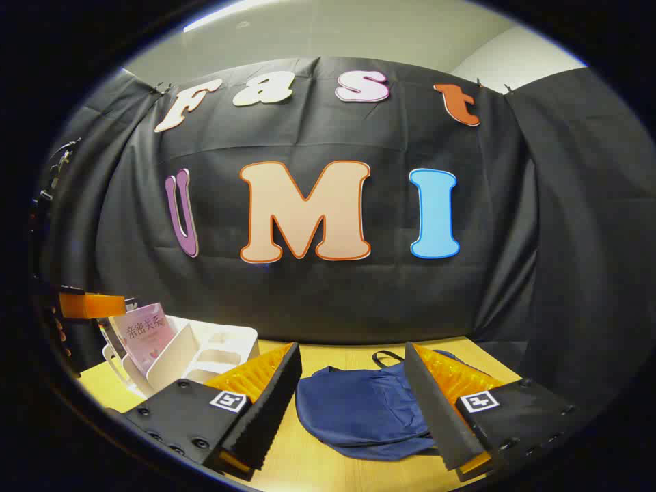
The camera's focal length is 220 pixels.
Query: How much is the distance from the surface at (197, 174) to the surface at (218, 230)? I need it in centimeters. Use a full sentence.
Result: A straight line from the surface at (197, 174) to the surface at (218, 230) would be 22.4 cm long.
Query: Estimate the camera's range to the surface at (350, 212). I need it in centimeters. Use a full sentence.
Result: Relative to the camera, the surface at (350, 212) sits at a depth of 60.0 cm.
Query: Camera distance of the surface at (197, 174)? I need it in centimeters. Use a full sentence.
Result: Judging by eye, the surface at (197, 174) is 57.3 cm from the camera.
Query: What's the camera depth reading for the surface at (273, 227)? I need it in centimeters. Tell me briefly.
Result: The camera depth at the surface at (273, 227) is 60.1 cm.
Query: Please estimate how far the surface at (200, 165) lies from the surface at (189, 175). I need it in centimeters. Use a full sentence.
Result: The distance of the surface at (200, 165) from the surface at (189, 175) is about 5.0 cm.
